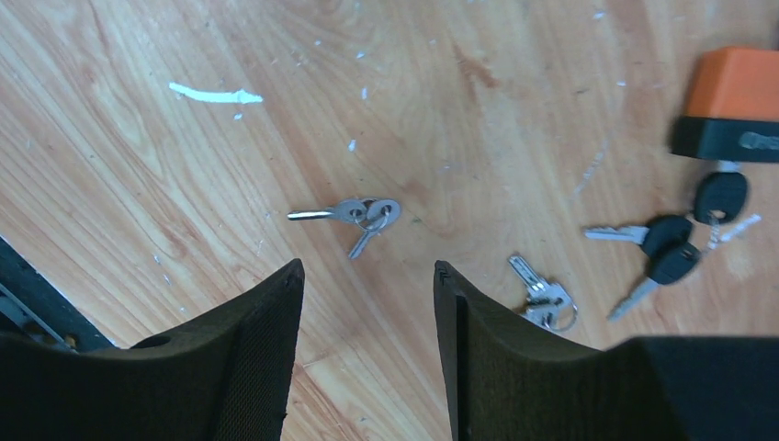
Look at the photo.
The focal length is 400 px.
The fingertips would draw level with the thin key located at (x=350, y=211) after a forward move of 1.2 inches.
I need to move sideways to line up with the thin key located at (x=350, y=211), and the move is 0.4 inches to the left.
